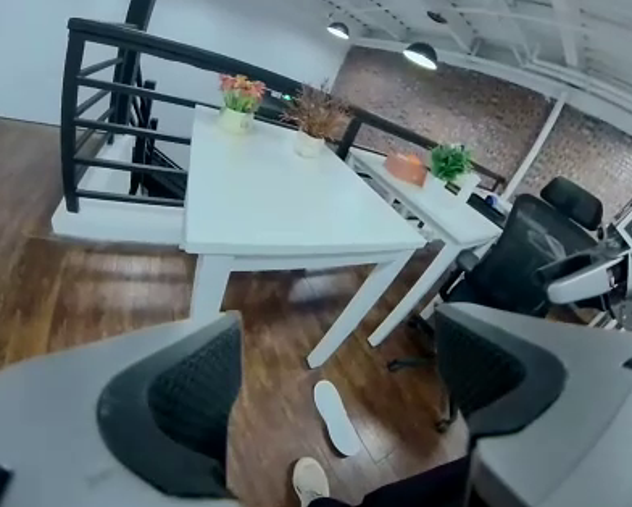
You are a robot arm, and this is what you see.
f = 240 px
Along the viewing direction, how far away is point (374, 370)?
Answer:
48.0 inches.
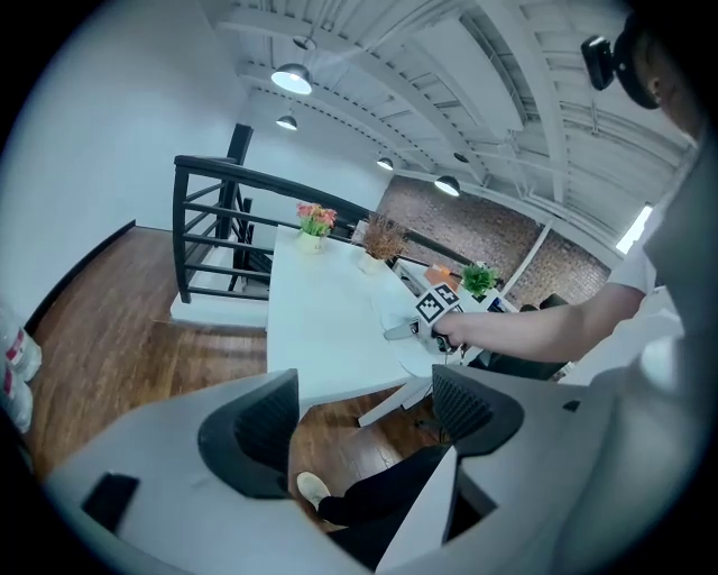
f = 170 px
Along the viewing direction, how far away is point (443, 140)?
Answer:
112.9 inches.
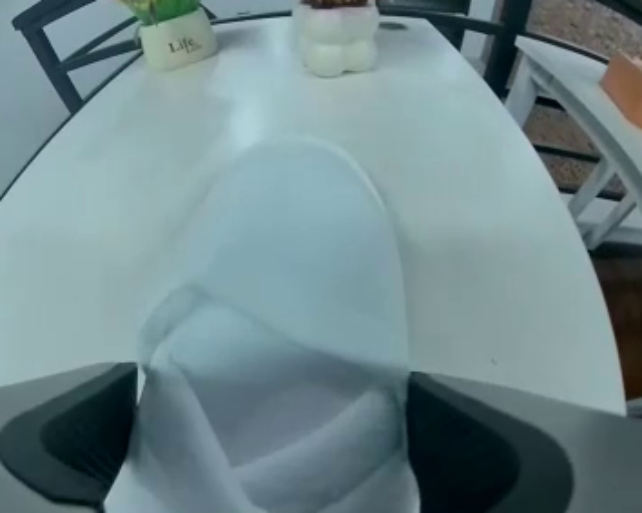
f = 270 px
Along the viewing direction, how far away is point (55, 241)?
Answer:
6.7 inches.
